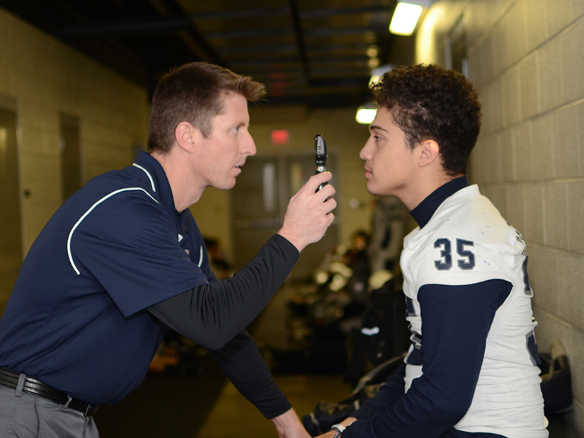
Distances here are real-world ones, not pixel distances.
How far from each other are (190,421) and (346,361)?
67.4 inches

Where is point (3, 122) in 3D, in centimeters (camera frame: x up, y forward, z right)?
(82, 493, -246)

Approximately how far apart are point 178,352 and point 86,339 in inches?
161

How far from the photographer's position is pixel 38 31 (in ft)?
18.5

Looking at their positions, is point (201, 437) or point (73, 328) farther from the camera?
point (201, 437)

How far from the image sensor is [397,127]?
1567mm

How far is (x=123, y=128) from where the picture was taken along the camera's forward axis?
27.4ft

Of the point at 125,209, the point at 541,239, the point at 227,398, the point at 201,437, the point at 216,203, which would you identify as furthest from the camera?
the point at 216,203

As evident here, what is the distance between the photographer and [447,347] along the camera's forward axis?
124 centimetres

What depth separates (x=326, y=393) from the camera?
179 inches

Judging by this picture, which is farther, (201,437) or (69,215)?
(201,437)

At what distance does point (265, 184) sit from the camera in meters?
11.6

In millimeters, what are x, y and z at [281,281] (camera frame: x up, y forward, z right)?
(-138, 1301, -24)

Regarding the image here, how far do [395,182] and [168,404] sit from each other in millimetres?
3277

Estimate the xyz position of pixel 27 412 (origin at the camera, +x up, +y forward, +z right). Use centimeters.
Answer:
(-45, 133, -61)

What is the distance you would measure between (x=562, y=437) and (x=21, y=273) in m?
1.60

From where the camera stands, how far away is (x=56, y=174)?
607cm

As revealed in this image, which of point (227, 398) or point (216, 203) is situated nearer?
point (227, 398)

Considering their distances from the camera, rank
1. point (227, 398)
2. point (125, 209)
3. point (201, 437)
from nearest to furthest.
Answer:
point (125, 209) < point (201, 437) < point (227, 398)

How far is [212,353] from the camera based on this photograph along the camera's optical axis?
1.64 meters

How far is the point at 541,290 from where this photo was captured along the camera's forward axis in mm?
2231

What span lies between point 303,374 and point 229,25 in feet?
10.9

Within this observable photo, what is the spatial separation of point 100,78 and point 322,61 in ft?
9.40
